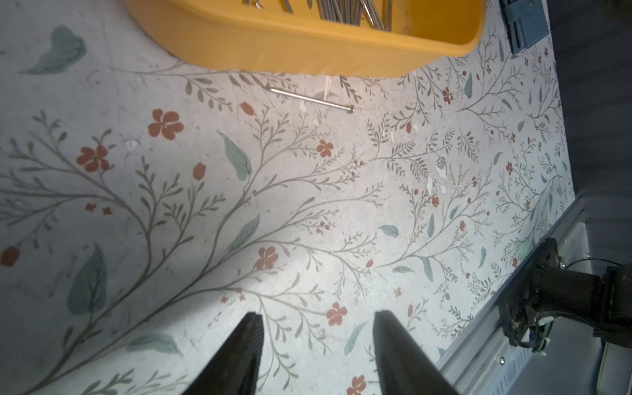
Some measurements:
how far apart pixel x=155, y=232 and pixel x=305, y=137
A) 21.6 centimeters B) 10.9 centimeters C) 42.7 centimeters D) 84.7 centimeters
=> B
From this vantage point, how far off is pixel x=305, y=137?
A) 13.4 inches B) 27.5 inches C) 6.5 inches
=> C
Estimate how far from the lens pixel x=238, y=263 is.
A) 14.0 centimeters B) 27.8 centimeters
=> A
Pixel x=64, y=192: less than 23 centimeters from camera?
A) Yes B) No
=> A
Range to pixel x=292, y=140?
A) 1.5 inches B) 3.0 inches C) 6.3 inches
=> C
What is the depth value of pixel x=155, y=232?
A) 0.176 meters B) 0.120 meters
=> B
